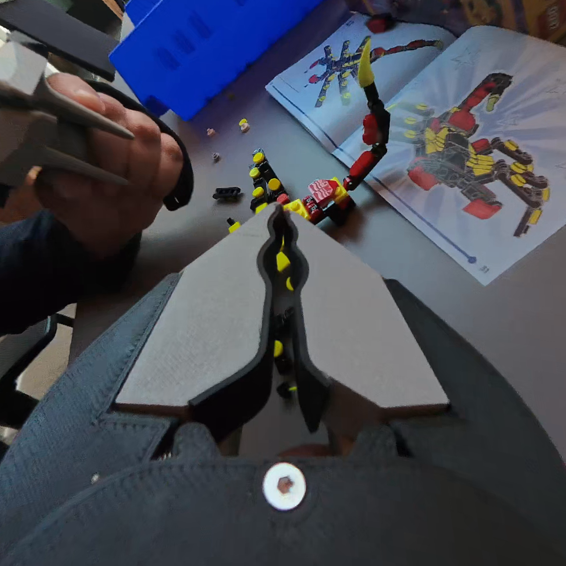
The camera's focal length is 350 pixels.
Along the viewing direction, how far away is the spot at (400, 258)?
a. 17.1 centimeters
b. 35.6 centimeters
a
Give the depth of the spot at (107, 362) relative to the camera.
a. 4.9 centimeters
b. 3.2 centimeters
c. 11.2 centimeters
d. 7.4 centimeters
d
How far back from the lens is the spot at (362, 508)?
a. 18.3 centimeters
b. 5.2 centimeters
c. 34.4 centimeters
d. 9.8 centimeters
b
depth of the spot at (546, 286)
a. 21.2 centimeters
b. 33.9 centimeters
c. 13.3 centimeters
c
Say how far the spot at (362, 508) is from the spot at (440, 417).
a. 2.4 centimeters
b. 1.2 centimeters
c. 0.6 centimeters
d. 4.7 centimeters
a
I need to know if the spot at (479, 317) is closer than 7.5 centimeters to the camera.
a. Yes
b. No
b
